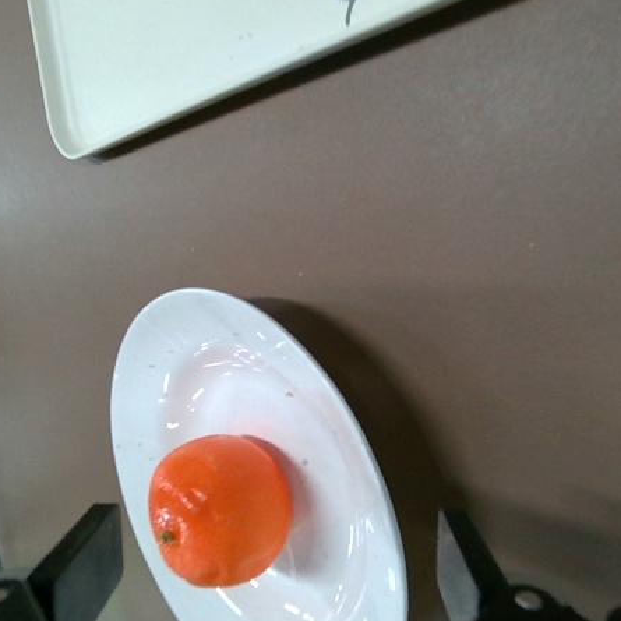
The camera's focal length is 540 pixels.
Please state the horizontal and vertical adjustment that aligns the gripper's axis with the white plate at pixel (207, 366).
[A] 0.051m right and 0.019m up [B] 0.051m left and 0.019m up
B
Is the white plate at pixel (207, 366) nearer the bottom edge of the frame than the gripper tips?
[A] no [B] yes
A
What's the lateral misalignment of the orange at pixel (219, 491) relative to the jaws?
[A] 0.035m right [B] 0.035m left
B
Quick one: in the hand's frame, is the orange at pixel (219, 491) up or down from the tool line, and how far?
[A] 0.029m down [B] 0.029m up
A
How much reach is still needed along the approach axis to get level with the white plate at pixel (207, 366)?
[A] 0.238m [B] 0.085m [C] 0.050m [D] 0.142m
D
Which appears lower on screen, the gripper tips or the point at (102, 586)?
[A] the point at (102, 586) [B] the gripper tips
A
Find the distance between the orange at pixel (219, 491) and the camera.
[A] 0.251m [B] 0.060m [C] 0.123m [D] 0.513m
A
